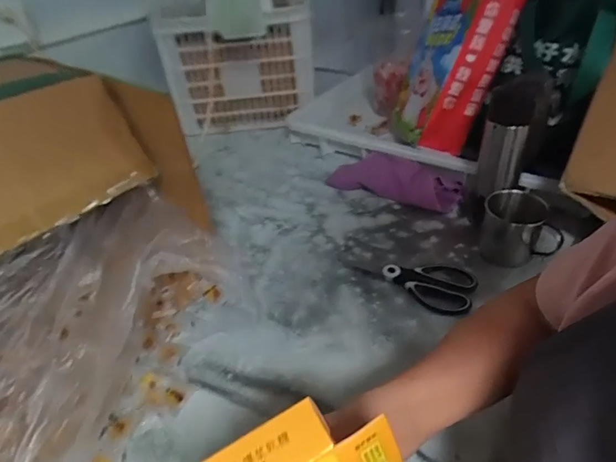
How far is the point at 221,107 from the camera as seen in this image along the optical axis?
110.2 centimetres

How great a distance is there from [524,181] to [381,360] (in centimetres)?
36.2

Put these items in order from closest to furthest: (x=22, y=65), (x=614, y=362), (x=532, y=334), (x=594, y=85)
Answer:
(x=614, y=362)
(x=532, y=334)
(x=594, y=85)
(x=22, y=65)

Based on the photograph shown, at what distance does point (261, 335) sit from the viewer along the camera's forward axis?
54.9cm

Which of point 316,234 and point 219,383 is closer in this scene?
point 219,383

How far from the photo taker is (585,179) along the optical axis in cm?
56.3

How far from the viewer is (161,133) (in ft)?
1.822

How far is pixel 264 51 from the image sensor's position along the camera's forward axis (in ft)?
3.204

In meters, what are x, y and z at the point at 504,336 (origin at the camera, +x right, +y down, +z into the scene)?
(0.169, 0.091, 0.372)

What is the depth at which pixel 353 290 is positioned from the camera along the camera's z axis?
60.4cm

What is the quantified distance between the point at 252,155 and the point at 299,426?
78.6 cm

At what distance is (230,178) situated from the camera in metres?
0.917

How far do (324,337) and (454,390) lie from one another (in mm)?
207

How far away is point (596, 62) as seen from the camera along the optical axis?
22.33 inches

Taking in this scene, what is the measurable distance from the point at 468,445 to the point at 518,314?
0.149 meters

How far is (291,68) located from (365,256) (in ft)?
2.087

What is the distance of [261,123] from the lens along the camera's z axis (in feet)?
3.769

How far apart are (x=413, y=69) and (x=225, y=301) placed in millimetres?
517

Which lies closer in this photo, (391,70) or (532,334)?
(532,334)

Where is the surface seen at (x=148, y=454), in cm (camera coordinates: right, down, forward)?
(-16.3, 22.9, 44.2)

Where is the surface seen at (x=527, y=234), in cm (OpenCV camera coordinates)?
(29.5, 0.4, 58.1)

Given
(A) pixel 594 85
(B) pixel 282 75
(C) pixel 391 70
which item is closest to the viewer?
(A) pixel 594 85

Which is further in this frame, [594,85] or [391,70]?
[391,70]
